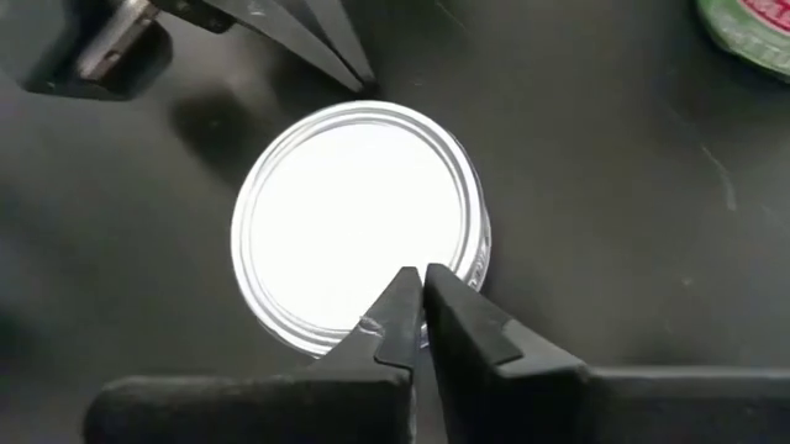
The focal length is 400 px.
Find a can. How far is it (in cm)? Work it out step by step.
Location: (361, 204)
Edge pixels: (234, 269), (473, 168)
Size in the image = sqrt((473 - 234)^2 + (269 - 168)^2) = 259 px
Actual size: about 7.5 cm
Depth = focal length * actual size / size in the image = 400 * 7.5 / 259 = 11.6 cm
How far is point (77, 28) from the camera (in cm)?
14.4
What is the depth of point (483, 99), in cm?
14.9
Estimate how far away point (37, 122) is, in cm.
21.2
